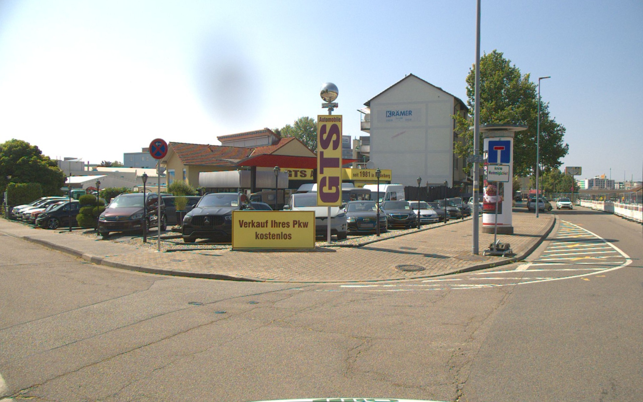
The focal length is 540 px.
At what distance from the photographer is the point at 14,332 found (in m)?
6.43

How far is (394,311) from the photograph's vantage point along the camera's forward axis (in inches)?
305

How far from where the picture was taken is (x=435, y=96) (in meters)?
63.2

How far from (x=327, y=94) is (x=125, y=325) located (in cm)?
1052

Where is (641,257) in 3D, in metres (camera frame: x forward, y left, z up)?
(14.60, -8.48, -1.54)

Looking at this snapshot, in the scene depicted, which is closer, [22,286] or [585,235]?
[22,286]

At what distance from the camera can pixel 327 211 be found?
18.6m

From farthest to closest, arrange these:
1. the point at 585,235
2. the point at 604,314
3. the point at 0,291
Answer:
the point at 585,235 > the point at 0,291 > the point at 604,314

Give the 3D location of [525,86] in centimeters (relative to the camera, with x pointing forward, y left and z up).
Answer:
(5995, -2210, 1178)

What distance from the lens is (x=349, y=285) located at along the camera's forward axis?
10865mm

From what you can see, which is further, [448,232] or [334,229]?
[448,232]

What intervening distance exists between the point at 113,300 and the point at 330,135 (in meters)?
9.09

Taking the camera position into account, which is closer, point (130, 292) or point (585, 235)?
point (130, 292)

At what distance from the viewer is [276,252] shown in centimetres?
1496

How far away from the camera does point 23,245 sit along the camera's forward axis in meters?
20.5

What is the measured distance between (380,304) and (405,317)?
123cm

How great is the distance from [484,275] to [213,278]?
19.1 feet

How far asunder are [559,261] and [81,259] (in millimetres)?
13082

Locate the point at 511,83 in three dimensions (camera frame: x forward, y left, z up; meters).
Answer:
(59.16, -20.22, 11.91)

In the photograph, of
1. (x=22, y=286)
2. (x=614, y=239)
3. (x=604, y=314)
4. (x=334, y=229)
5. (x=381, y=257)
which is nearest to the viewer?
(x=604, y=314)

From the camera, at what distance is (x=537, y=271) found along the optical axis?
38.8ft

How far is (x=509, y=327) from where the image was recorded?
6626 mm

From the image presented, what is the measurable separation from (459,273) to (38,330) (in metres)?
8.65
